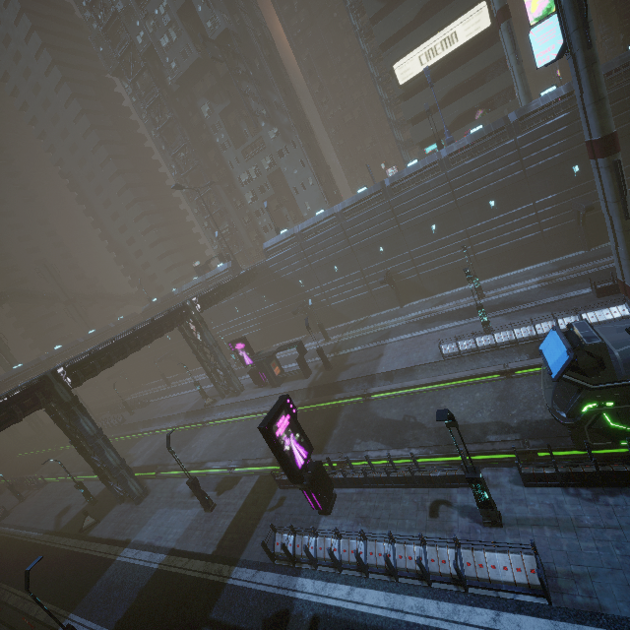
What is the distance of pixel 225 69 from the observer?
159ft

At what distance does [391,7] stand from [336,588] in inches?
2125

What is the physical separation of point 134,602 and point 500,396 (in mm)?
22913

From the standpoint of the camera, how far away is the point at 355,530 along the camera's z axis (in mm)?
14203

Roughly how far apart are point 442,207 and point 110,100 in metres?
76.2

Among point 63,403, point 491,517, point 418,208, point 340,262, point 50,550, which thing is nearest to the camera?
point 491,517

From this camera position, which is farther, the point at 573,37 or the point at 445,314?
the point at 445,314

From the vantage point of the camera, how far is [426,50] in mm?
36156

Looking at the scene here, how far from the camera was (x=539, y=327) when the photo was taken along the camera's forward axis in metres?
20.7

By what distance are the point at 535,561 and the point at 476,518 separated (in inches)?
120

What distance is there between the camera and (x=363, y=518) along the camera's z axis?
14.6 metres

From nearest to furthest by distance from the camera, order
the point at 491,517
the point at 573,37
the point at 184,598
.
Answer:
the point at 491,517 → the point at 184,598 → the point at 573,37

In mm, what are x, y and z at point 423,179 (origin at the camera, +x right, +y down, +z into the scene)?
(11179, -13911, 32375)

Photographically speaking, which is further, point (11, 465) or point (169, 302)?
point (11, 465)

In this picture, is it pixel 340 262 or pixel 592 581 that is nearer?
pixel 592 581

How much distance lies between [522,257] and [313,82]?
59460 mm

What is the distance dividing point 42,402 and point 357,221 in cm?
3213

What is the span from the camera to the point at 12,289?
194ft

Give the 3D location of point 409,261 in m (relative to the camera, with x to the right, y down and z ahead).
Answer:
(10.69, -6.10, 35.81)

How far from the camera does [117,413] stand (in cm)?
5372

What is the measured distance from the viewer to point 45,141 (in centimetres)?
6769

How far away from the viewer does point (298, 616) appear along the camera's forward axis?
12016mm

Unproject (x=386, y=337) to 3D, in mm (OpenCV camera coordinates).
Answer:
(7239, 2247, 31953)
